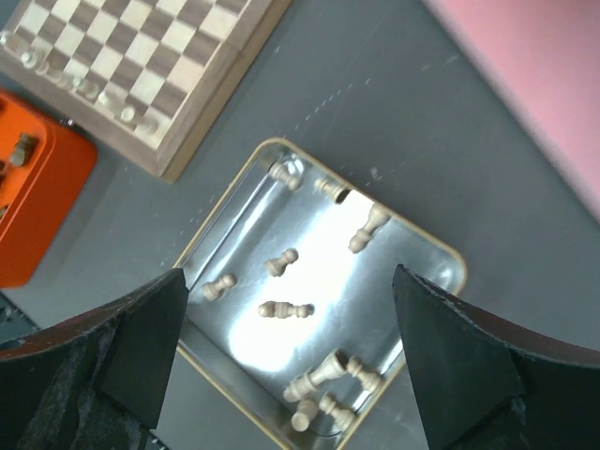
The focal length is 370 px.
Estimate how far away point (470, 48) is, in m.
0.298
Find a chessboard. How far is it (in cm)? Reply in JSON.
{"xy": [172, 58], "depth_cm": 36.0}
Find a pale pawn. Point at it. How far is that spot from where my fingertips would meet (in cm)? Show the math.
Where the fingertips would meet: pixel (290, 278), depth ≈ 14.9 cm
Pale pawn: pixel (276, 266), depth ≈ 32.0 cm
Ahead = object depth - fingertip depth = 32.0 - 14.9 = 17.1 cm
Right of the fingertips ≈ -1.7 cm
Down from the fingertips ≈ 1.3 cm
Distance = sqrt(ahead^2 + right^2 + down^2) = sqrt(17.1^2 + (-1.7)^2 + 1.3^2) = 17.2 cm
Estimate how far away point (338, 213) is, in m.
0.322
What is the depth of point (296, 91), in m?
0.351
